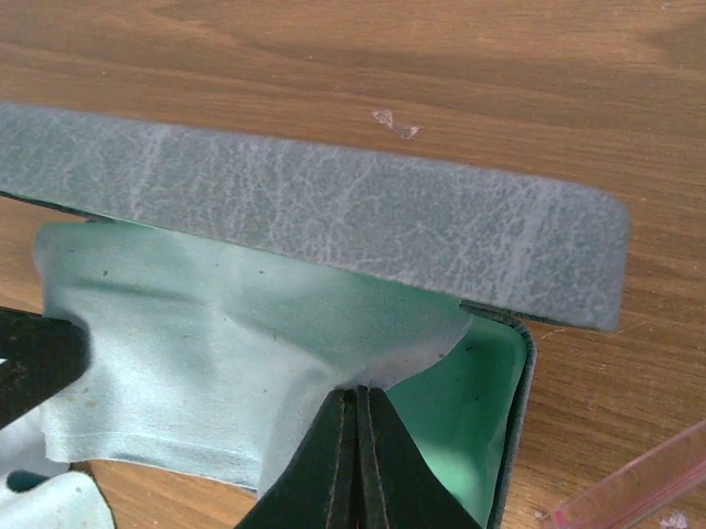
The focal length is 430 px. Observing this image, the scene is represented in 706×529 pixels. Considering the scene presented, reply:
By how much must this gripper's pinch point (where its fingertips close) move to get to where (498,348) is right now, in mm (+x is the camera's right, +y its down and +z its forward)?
(37, -11, 17)

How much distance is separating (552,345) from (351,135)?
0.309 feet

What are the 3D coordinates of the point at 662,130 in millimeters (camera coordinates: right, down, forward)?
(89, -39, 123)

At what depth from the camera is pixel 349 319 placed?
9.0cm

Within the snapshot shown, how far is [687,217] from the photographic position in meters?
0.12

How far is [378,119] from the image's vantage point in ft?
0.49

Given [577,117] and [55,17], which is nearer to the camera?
[577,117]

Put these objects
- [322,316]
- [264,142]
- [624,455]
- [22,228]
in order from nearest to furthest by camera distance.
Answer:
[264,142]
[322,316]
[624,455]
[22,228]

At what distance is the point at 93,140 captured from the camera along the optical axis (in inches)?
2.76

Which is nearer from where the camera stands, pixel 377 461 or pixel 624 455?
pixel 377 461

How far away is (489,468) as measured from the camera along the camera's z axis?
0.11m

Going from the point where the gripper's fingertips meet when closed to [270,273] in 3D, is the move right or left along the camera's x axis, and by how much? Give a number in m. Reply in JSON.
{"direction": "left", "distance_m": 0.018}

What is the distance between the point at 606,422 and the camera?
114 mm

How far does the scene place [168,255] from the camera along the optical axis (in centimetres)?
9.5

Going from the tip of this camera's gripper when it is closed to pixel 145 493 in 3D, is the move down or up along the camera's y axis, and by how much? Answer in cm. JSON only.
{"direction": "down", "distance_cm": 4.7}

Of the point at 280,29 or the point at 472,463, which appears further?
the point at 280,29

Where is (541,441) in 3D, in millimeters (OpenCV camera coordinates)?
(51, 48, 118)

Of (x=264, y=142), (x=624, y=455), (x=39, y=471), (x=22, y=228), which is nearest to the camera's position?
(x=264, y=142)

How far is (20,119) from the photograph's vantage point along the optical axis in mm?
76

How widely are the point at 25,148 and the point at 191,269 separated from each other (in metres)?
0.04

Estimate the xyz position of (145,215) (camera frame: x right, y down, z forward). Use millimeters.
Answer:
(-32, -8, 66)

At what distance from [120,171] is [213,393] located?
5.8 centimetres

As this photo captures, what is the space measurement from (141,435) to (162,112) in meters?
0.13

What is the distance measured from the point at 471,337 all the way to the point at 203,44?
0.16 m

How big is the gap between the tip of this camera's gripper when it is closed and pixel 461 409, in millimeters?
33

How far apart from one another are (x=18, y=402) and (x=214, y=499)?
0.07m

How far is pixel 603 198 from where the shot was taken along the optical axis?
50 mm
